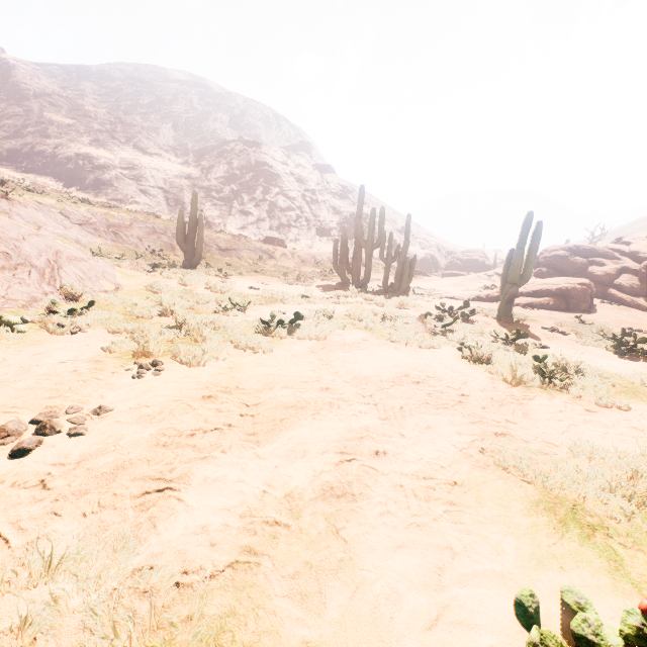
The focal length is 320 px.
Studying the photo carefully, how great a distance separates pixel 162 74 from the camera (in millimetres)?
76500

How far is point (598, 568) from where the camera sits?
6.10 feet

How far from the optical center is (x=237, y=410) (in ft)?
10.9

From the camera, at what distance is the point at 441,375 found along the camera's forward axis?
504cm

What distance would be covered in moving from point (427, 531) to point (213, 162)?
65.4 m

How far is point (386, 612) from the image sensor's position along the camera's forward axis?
1.55 meters

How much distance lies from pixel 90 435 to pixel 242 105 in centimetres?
9085

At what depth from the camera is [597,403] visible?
4355 millimetres

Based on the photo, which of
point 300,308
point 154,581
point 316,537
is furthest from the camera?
point 300,308

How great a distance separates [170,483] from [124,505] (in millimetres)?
298

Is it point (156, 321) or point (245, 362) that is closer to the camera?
point (245, 362)

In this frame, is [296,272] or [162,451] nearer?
[162,451]

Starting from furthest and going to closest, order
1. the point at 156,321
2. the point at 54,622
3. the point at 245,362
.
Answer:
the point at 156,321, the point at 245,362, the point at 54,622

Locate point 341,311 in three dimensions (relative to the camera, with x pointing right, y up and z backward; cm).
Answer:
(52, 34, -958)

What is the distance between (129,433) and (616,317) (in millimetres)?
18443

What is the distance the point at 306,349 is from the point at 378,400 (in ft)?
7.36

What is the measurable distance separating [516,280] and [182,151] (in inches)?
2695

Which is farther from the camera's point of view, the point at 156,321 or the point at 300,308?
the point at 300,308

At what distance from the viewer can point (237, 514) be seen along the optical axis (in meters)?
2.04

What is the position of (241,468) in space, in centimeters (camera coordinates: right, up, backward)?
(-63, -111, -248)

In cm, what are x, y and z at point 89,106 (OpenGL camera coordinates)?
(-4408, 4085, -6094)

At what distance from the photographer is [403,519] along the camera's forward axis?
211cm

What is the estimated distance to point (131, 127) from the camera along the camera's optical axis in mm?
59781
